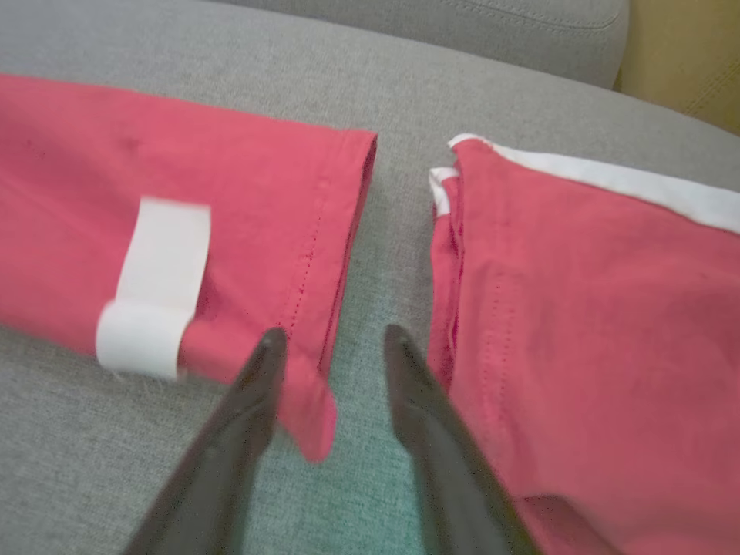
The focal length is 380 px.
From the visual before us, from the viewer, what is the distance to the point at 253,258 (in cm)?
13.8

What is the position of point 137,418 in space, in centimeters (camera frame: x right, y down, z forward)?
(-8.2, 5.0, 12.3)

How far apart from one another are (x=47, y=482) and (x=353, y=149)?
0.553 feet

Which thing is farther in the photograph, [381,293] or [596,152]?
[596,152]

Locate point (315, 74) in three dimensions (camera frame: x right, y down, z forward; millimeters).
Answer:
(-32, -116, 224)

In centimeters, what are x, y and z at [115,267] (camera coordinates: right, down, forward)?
(-9.2, -0.4, 12.8)

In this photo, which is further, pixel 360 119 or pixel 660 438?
pixel 360 119

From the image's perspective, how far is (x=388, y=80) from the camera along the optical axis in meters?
0.232

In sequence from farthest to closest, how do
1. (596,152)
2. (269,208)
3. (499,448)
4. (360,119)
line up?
(596,152) → (360,119) → (269,208) → (499,448)

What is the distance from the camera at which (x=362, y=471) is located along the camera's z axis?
0.422 feet

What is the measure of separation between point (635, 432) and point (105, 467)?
16.9cm

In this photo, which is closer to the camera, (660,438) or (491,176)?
(660,438)

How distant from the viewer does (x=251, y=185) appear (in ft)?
0.496

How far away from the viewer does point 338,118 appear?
0.205m

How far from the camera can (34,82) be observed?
16.3 cm

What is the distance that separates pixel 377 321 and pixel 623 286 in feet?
0.282

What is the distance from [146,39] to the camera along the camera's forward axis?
0.220 meters

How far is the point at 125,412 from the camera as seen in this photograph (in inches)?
4.84

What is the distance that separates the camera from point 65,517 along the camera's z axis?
0.107 meters

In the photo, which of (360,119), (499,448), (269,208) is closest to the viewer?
(499,448)

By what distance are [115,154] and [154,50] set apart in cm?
10.7

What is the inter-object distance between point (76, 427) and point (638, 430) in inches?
7.19

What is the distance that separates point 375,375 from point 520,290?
2.32 inches
